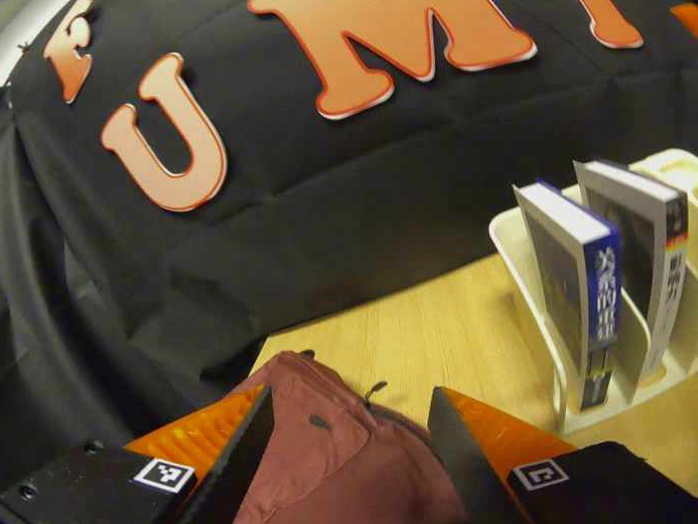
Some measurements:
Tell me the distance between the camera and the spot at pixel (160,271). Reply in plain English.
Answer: Measured from the camera, the spot at pixel (160,271) is 625 millimetres away.
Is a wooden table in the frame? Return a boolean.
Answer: True
